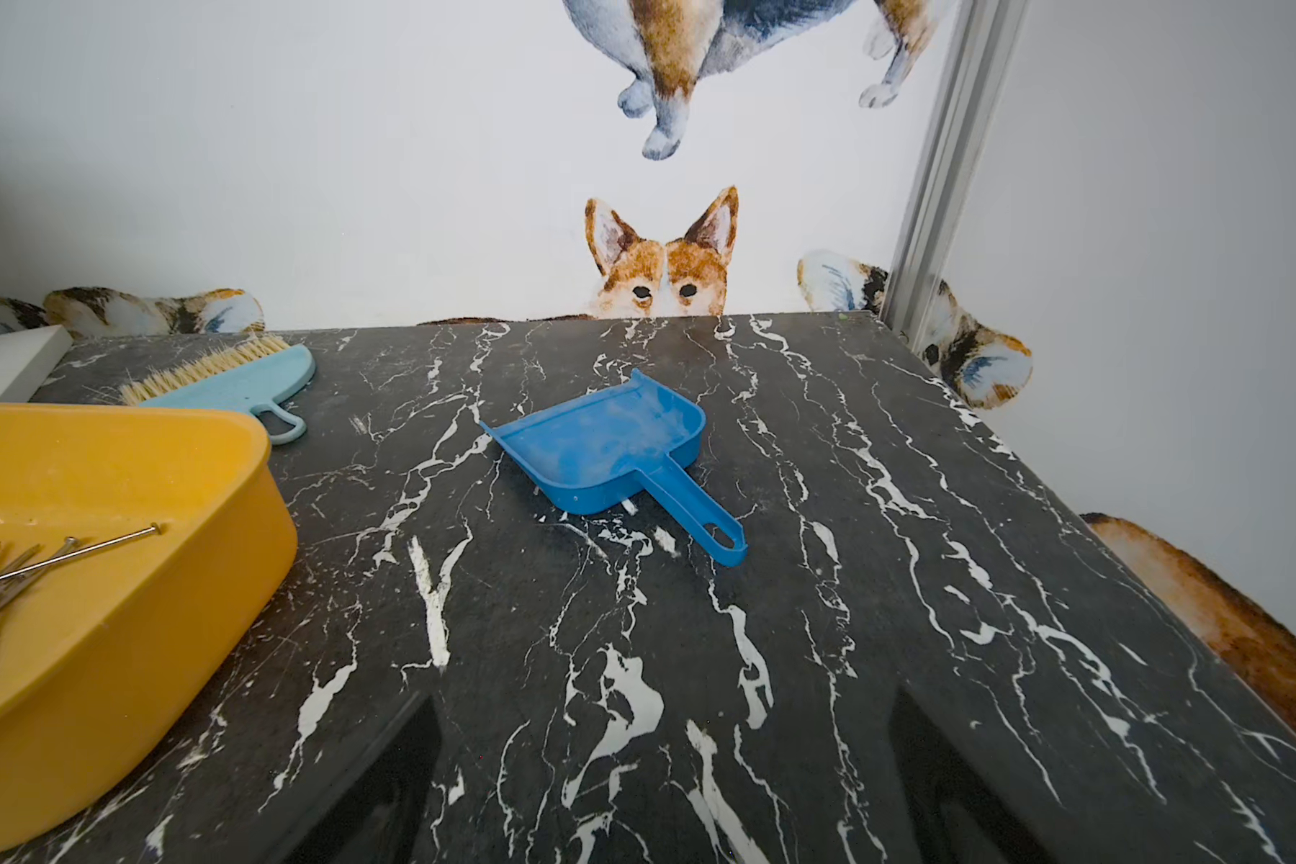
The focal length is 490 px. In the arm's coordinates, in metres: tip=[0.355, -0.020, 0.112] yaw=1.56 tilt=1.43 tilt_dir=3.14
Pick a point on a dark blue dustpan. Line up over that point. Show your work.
Dark blue dustpan: pixel (607, 445)
Spot straight below the gripper: below the picture
Gap right in the picture ≈ -0.042 m
Gap up in the picture ≈ 0.213 m
Picture right, in the arm's axes = (cos(yaw), sin(yaw)) = (cos(1.56), sin(1.56)) = (0.011, 1.000)
Picture up, in the arm's axes = (-sin(yaw), cos(yaw)) = (-1.000, 0.011)
Move = gap right · picture right + gap up · picture up = -0.042 · (0.011, 1.000) + 0.213 · (-1.000, 0.011) = (-0.213, -0.040) m
Goal = tip + move = (0.355, -0.020) + (-0.213, -0.040) = (0.142, -0.060) m
Distance to move = √((-0.213)² + (-0.040)²) = 0.217 m
Lined up already (within 0.02 m)? 0.217 ≥ 0.02, so no
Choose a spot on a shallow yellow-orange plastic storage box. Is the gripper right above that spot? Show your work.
Shallow yellow-orange plastic storage box: pixel (112, 640)
Spot straight below the gripper: below the picture
Gap right in the picture ≈ -0.180 m
Gap up in the picture ≈ 0.042 m
Picture right, in the arm's axes = (cos(yaw), sin(yaw)) = (cos(1.56), sin(1.56)) = (0.011, 1.000)
Picture up, in the arm's axes = (-sin(yaw), cos(yaw)) = (-1.000, 0.011)
Move = gap right · picture right + gap up · picture up = -0.180 · (0.011, 1.000) + 0.042 · (-1.000, 0.011) = (-0.044, -0.180) m
Goal = tip + move = (0.355, -0.020) + (-0.044, -0.180) = (0.311, -0.200) m
Distance to move = √((-0.044)² + (-0.180)²) = 0.185 m
Lined up (within 0.02 m)? 0.185 ≥ 0.02, so no
